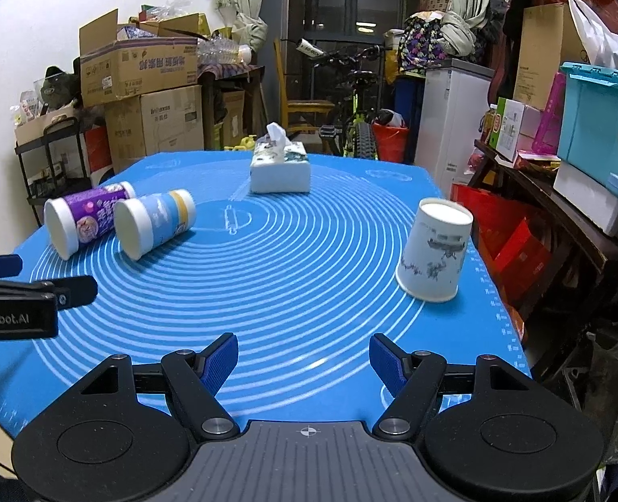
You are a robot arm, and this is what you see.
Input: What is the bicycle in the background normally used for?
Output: It is used for riding from place to place.
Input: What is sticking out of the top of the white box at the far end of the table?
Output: A white tissue
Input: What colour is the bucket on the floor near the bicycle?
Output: Red-orange
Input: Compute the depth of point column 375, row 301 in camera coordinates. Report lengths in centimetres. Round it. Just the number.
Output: 25
